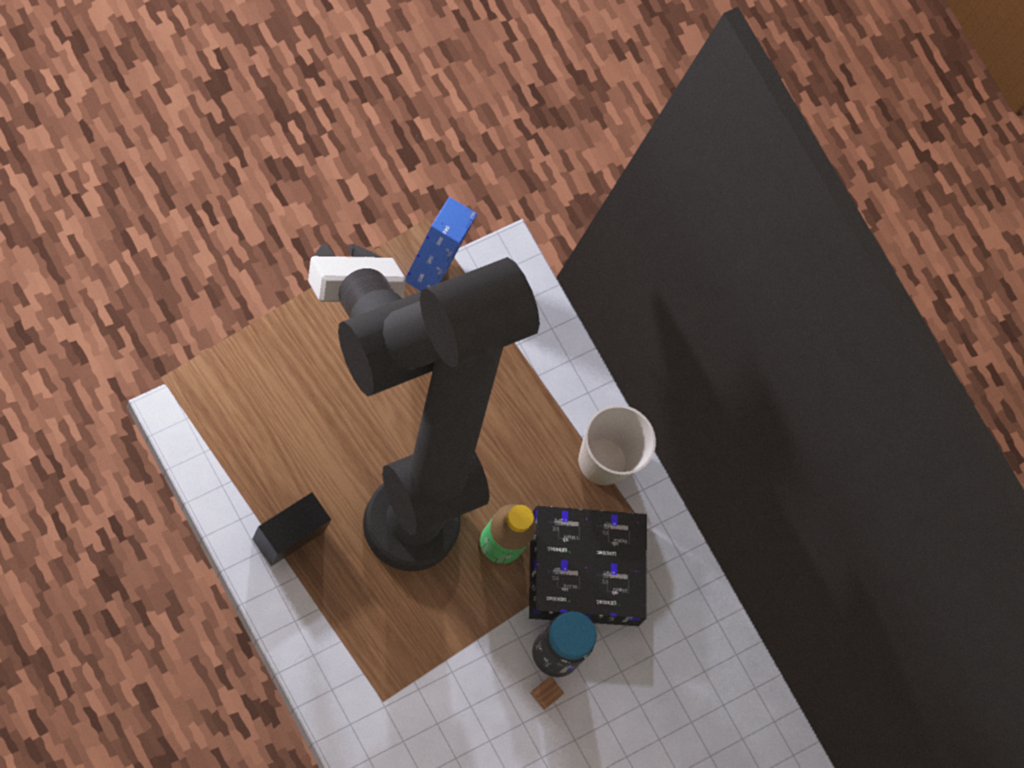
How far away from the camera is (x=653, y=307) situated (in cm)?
413.6

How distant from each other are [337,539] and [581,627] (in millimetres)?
319

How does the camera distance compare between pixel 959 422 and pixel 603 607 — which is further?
pixel 603 607

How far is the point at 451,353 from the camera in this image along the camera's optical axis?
10.565ft

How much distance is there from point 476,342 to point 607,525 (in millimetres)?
645

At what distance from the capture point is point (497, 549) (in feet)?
12.24

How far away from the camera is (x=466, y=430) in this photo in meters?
3.42

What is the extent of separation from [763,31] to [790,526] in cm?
112.8

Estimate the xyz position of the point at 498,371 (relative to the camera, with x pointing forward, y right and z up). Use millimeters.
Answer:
(3869, -17, 16)

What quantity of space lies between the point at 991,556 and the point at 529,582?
57.5 cm

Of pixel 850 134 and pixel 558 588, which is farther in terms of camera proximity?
pixel 850 134

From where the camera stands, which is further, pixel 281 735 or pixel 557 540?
pixel 281 735

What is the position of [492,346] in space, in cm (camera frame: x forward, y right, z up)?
(322.2, -2.0, 3.9)

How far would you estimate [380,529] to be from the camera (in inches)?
147.12

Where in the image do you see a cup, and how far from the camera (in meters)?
[616, 444], 3.866 meters

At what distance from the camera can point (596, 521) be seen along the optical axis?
3791 millimetres

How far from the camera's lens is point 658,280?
408.2 cm

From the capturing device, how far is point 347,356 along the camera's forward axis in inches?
134.11
